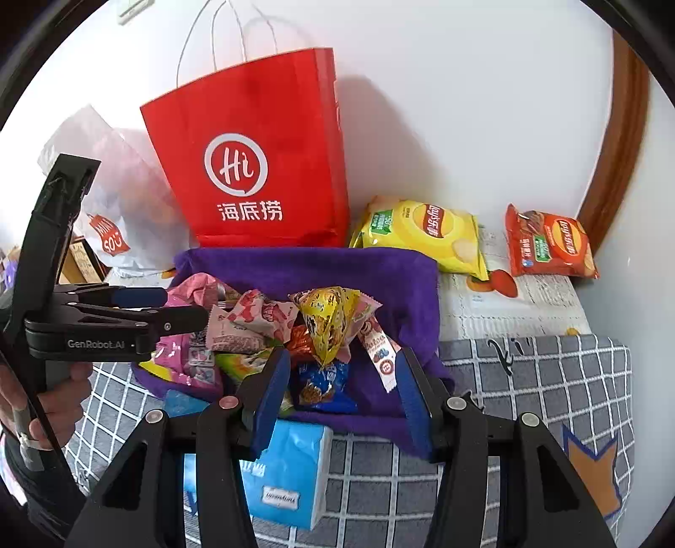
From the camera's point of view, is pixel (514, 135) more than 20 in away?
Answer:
no
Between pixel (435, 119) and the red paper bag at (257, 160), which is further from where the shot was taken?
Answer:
pixel (435, 119)
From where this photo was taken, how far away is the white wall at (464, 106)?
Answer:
10.4 in
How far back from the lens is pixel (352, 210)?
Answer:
16.1 in
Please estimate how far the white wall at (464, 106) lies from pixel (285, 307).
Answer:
14.0 in
